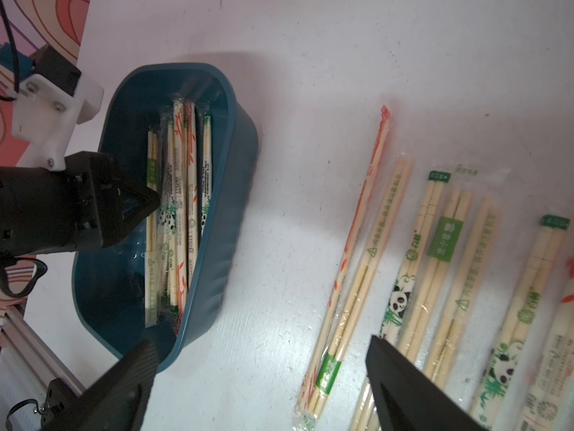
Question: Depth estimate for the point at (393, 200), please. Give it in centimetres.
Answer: around 19.0 centimetres

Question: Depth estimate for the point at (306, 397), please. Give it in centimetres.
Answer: around 18.9 centimetres

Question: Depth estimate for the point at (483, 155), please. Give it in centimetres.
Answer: around 17.6 centimetres

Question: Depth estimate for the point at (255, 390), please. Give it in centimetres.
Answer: around 21.5 centimetres

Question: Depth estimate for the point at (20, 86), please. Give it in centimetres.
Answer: around 16.0 centimetres

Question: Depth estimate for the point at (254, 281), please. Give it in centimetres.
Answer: around 22.4 centimetres

